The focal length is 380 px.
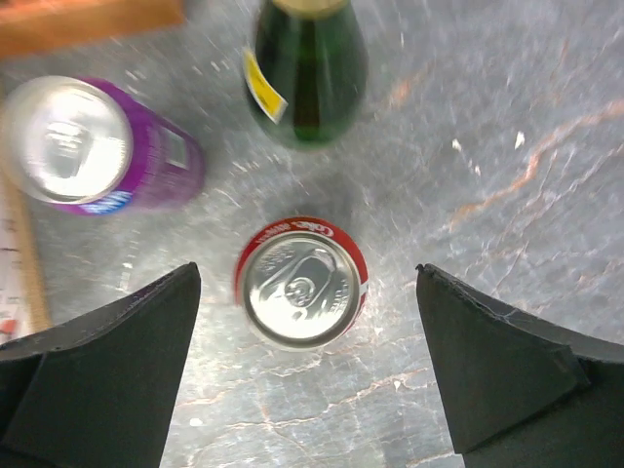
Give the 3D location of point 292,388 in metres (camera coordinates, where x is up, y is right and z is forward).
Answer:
(-0.116, -0.014, 0.288)

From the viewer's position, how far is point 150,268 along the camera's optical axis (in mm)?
280

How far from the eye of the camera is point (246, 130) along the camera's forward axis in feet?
0.901

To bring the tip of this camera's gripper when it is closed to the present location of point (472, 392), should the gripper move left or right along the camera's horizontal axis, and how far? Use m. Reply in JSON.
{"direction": "right", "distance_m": 0.045}

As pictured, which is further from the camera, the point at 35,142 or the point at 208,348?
the point at 208,348

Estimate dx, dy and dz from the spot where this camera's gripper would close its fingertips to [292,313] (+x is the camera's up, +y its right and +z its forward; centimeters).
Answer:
(-1.8, -0.7, 1.9)

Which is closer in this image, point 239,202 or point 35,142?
point 35,142

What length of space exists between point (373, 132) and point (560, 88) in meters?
0.141

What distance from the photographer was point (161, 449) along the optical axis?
0.370ft

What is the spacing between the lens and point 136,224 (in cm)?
27.8

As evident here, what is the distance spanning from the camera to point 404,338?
28.7 cm

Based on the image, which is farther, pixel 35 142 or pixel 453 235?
pixel 453 235

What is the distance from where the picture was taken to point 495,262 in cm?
28.4

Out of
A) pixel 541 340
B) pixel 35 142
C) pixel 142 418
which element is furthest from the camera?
pixel 35 142

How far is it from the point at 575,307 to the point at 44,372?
0.335 metres

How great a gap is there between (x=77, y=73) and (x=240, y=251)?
6.78 inches

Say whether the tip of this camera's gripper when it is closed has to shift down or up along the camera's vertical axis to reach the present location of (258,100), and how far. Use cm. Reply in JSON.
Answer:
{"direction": "up", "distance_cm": 8.0}

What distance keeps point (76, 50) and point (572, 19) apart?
0.358m

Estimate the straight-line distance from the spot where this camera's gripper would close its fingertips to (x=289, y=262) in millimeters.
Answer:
20

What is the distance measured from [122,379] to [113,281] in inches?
8.57

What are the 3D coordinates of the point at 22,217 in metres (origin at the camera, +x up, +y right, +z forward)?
(0.013, -0.208, 0.271)

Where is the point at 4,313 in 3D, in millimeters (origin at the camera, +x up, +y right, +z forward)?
(-50, -196, 241)

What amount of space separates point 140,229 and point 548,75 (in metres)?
0.319

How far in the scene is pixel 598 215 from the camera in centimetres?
28.3

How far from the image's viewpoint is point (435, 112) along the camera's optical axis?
0.276 metres

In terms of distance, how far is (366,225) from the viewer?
0.921 feet

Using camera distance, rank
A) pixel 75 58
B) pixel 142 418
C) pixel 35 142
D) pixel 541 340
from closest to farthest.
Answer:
pixel 541 340 → pixel 142 418 → pixel 35 142 → pixel 75 58
